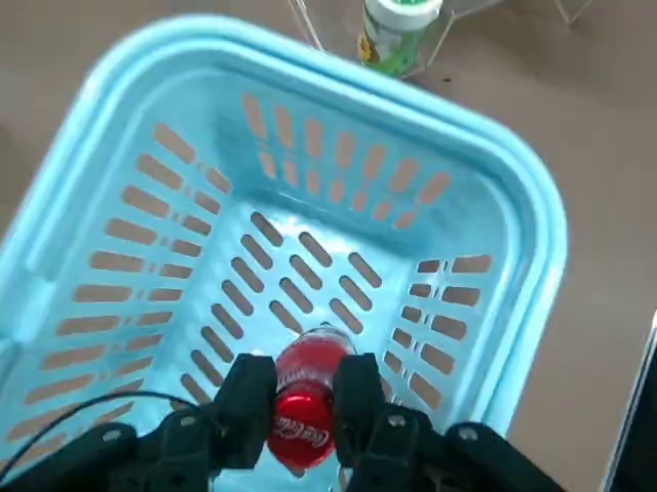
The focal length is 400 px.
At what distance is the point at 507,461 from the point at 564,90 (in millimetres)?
387

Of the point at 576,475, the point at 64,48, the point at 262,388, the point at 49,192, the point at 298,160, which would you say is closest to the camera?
the point at 262,388

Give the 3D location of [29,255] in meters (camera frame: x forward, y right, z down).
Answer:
(0.174, -0.133, 0.002)

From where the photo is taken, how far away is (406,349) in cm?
27.8

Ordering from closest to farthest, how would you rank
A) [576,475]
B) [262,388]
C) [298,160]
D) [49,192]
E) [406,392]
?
[262,388] < [49,192] < [406,392] < [298,160] < [576,475]

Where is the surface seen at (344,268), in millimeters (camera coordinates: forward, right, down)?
(350, 11, 16)

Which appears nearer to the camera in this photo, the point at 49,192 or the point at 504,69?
the point at 49,192

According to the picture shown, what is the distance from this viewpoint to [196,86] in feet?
0.670

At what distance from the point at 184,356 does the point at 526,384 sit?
0.979 ft

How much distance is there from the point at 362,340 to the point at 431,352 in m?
0.115

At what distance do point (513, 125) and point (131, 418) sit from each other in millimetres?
422

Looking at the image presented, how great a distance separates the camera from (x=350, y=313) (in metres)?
0.347

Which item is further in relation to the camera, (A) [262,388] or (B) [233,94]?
(B) [233,94]

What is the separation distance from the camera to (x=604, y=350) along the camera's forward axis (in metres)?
0.347

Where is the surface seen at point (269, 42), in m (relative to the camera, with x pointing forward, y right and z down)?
(0.181, -0.029, -0.096)

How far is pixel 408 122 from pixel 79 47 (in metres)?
0.357

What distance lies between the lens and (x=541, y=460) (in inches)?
13.31

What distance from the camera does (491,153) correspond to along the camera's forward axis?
176mm

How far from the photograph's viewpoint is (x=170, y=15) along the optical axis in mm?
374

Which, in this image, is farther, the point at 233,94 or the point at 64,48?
the point at 64,48

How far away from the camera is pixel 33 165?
35.8cm

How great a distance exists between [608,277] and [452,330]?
0.733 feet

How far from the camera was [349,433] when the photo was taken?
0.367 feet
